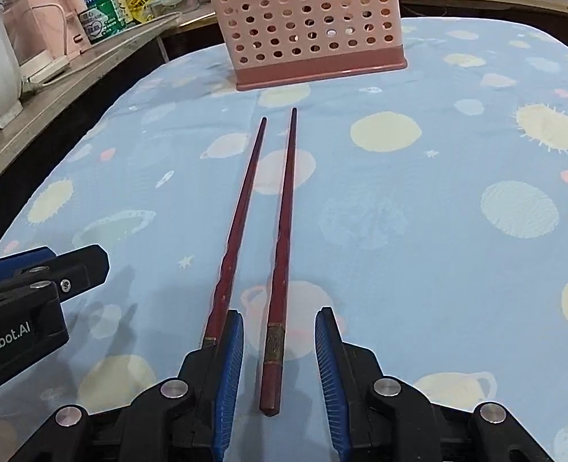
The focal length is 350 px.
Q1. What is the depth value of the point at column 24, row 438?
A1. 13.0 cm from the camera.

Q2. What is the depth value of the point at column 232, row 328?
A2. 11.0 cm from the camera.

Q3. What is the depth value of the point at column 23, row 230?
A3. 27.8 cm from the camera.

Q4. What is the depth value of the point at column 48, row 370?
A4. 16.2 cm from the camera.

